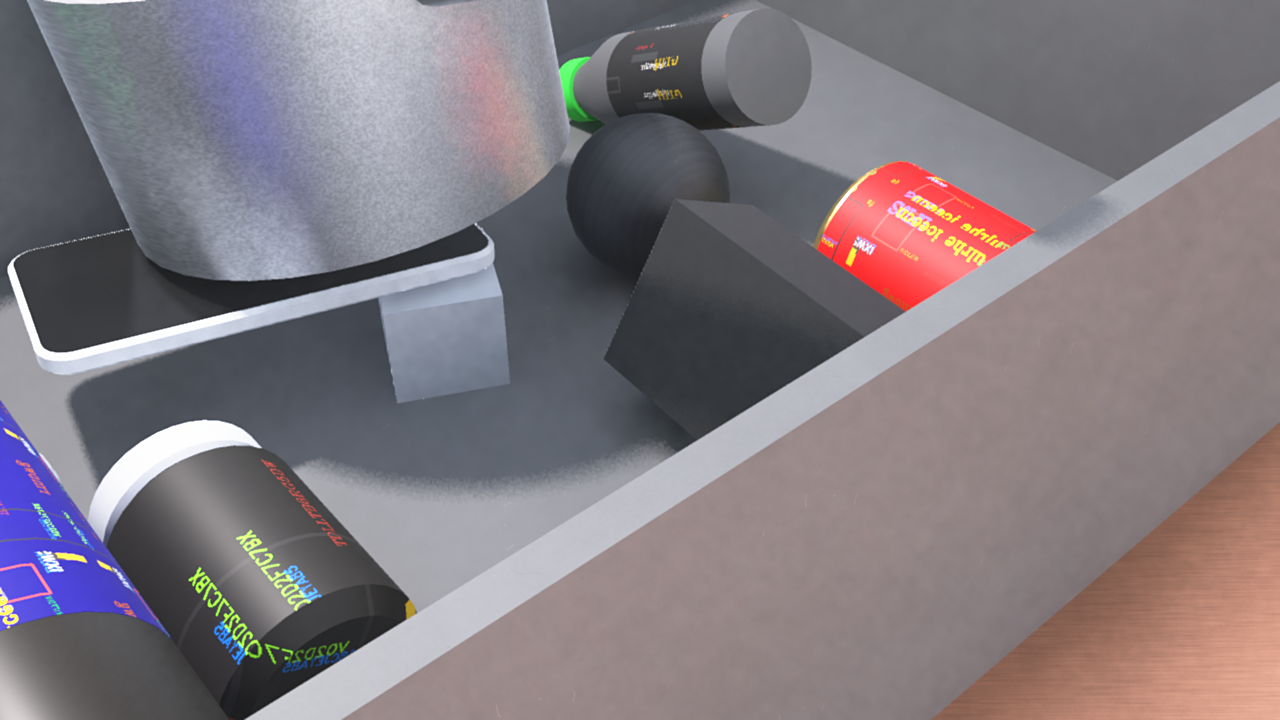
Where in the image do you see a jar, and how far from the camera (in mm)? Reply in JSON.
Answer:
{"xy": [241, 563], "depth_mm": 361}

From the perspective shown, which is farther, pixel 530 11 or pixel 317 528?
pixel 530 11

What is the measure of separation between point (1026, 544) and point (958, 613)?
1.14 inches

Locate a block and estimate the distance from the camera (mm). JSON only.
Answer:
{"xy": [446, 337], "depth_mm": 485}

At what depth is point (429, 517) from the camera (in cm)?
45.7

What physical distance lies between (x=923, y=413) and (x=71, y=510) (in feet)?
0.65

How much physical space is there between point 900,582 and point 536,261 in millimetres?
280

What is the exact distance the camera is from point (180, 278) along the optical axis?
463 millimetres

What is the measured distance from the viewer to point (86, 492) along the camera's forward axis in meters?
0.47

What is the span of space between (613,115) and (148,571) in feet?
1.01

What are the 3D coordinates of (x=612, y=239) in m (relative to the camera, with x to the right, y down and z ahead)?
(-0.011, -0.047, 0.522)

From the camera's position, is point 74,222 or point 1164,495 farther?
point 74,222

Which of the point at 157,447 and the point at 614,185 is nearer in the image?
the point at 157,447

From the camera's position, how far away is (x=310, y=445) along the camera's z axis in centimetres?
48.3

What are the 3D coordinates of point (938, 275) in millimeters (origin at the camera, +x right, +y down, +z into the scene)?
(105, -30, 467)

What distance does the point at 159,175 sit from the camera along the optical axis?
0.42m

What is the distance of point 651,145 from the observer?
20.28 inches

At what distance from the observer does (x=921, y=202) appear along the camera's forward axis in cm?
48.4

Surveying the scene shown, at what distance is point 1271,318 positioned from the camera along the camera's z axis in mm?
421
